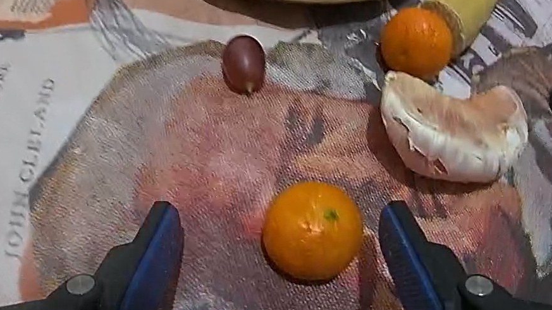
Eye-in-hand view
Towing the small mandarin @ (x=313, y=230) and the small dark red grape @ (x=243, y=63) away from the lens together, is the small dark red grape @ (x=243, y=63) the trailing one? no
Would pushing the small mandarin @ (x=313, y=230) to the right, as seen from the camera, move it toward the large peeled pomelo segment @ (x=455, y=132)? yes
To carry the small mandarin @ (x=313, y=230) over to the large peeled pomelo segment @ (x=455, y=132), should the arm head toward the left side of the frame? no
